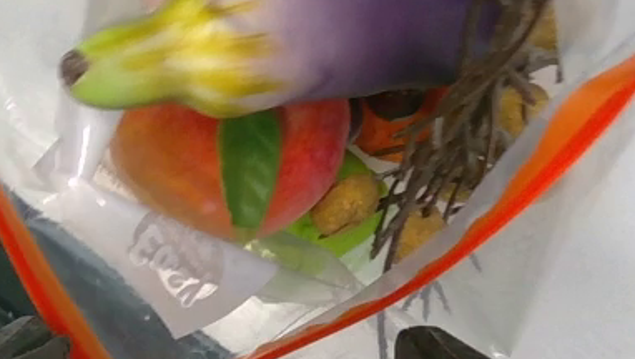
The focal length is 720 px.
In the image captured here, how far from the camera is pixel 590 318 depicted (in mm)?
331

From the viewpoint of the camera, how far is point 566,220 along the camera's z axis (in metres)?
0.330

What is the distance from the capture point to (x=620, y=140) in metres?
0.327

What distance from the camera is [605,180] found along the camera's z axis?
1.079 feet

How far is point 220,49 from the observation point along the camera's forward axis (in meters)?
0.148

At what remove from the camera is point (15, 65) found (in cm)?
33.6
